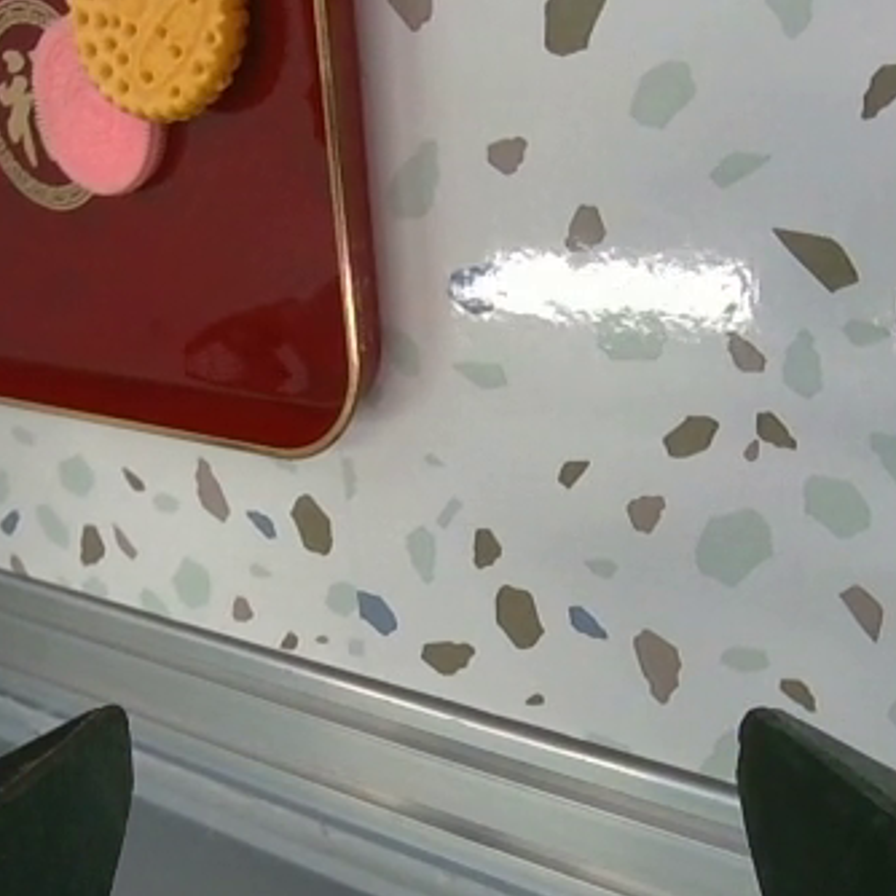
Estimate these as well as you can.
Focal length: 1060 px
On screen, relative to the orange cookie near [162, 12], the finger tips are lower.
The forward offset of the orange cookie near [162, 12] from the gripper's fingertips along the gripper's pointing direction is 18.0 cm.
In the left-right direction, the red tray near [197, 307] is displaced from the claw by 6.9 cm to the left.
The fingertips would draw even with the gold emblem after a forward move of 22.8 cm.
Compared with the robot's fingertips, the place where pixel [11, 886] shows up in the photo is lower.
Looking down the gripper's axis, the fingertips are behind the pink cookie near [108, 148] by 19.0 cm.
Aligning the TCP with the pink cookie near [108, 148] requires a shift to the left.
